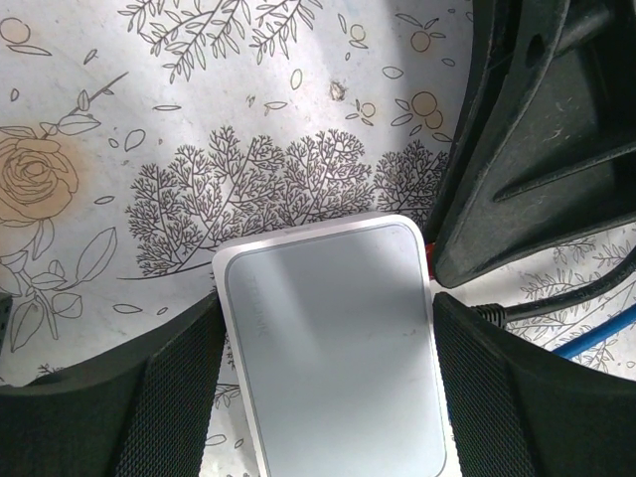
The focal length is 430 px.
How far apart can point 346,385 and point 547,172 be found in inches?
3.81

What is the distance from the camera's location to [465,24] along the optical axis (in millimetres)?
172

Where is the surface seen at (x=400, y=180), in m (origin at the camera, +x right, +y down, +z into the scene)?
(0.034, -0.023, 0.171)

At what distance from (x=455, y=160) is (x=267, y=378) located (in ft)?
0.327

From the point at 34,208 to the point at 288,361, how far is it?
0.094 m

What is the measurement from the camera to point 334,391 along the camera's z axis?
0.145 metres

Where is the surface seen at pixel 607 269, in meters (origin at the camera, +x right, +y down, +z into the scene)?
(0.145, 0.016, 0.205)

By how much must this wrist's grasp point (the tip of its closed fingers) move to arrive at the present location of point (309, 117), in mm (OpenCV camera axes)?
(-8, -65, 10)

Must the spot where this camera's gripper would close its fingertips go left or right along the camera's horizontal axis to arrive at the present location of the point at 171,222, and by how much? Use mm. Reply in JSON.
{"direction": "left", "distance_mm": 56}

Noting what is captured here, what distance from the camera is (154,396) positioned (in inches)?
3.49

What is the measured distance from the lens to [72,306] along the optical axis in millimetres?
144

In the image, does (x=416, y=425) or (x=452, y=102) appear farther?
(x=452, y=102)

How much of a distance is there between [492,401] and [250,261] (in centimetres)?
7.8

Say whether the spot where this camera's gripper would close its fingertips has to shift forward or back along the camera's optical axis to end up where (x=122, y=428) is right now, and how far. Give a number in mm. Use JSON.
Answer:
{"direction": "back", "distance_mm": 74}

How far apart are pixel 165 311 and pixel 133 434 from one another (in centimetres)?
7.5

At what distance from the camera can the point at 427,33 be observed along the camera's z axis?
16.8cm

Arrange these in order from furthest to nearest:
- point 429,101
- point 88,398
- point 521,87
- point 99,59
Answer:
point 429,101 > point 99,59 > point 521,87 > point 88,398

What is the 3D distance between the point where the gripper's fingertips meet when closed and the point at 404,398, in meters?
0.045

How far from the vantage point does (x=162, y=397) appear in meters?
0.092

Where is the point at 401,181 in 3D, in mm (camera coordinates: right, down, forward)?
(34, -23, 171)

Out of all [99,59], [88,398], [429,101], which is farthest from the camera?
[429,101]

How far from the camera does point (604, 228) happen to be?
134mm

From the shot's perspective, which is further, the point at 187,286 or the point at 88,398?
the point at 187,286

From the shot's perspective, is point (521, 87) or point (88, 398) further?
point (521, 87)

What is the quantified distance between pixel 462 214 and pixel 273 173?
68 millimetres

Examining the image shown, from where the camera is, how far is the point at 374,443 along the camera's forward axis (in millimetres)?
151

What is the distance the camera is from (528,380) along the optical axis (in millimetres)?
75
